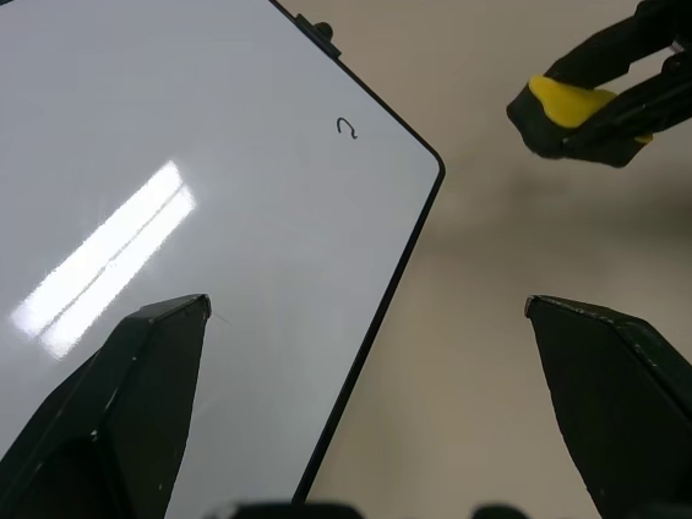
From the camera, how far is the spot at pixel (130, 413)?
6.3 cm.
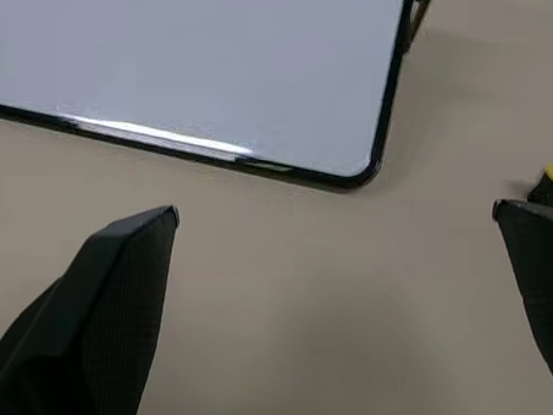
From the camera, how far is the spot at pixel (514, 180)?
24.2 cm.
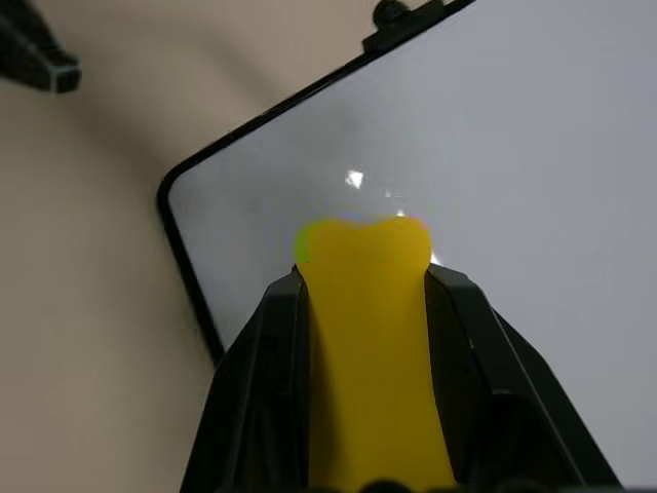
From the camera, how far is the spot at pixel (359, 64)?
14.1 cm.
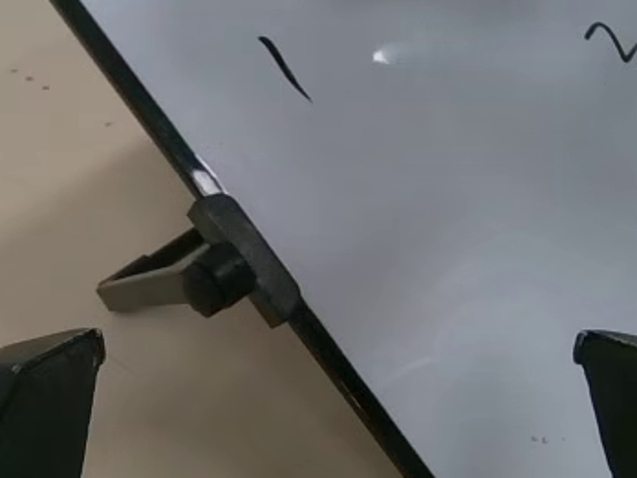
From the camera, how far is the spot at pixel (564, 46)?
20.4 cm.
